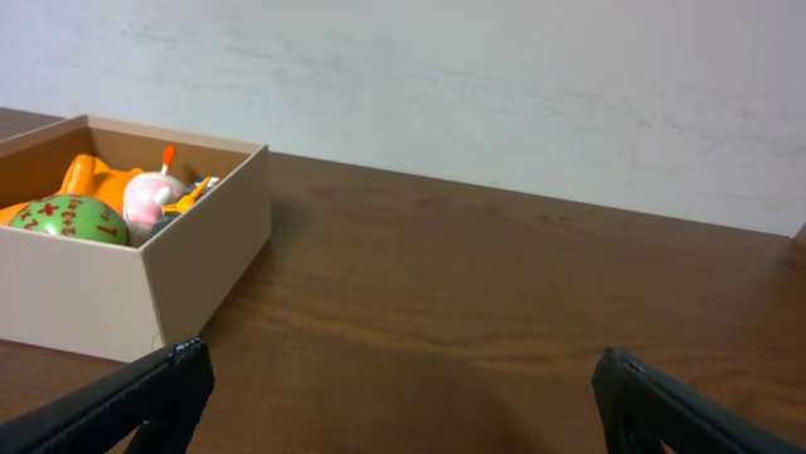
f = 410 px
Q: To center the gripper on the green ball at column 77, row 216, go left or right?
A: Going by the photo, left.
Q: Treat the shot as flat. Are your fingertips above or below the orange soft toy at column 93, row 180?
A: In the shot, the fingertips are below the orange soft toy at column 93, row 180.
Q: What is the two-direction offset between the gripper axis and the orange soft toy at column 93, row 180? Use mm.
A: It's 271 millimetres left and 41 millimetres down in the gripper's frame.
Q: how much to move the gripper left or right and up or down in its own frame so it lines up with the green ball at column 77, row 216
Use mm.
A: To line the gripper up with the green ball at column 77, row 216 in its own frame, it should move 213 millimetres left and 34 millimetres down.
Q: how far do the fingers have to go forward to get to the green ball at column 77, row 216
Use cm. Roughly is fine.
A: Roughly 17 centimetres.
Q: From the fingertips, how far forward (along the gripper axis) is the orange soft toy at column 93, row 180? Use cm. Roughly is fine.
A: 27 centimetres or so.
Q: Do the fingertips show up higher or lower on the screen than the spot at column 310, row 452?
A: In the shot, the fingertips appear higher than the spot at column 310, row 452.
